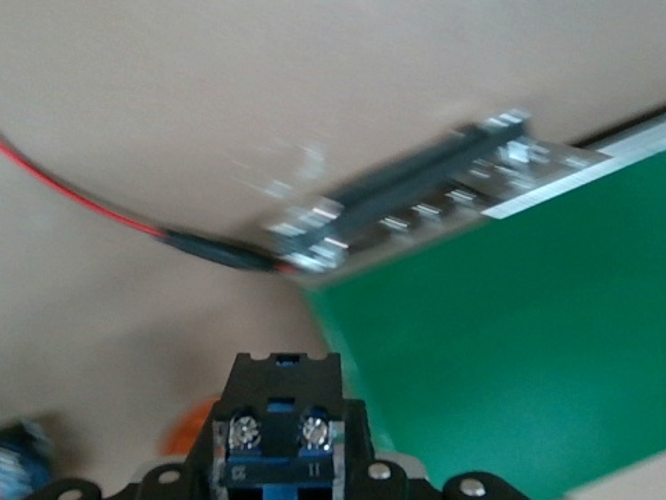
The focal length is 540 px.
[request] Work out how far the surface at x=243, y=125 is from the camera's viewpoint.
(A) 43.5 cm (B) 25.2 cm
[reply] B
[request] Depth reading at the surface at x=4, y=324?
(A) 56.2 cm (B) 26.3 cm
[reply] B
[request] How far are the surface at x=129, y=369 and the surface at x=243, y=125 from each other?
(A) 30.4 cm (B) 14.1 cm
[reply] B
